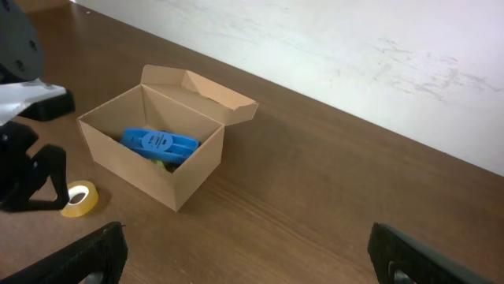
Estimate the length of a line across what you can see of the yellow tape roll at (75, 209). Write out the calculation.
True size ≈ 5.6 cm
Edge pixels: (76, 216), (86, 181)
Apparent size = √((86 − 76)² + (216 − 181)²) = 36 px
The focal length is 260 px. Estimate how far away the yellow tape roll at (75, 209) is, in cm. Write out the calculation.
Depth = focal length × true size / apparent size = 260 × 5.6 / 36 = 40.4 cm
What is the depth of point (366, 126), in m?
0.676
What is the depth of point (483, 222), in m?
0.507
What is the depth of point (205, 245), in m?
0.391
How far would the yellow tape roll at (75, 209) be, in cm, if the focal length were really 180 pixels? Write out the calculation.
Depth = focal length × true size / apparent size = 180 × 5.6 / 36 = 28.0 cm
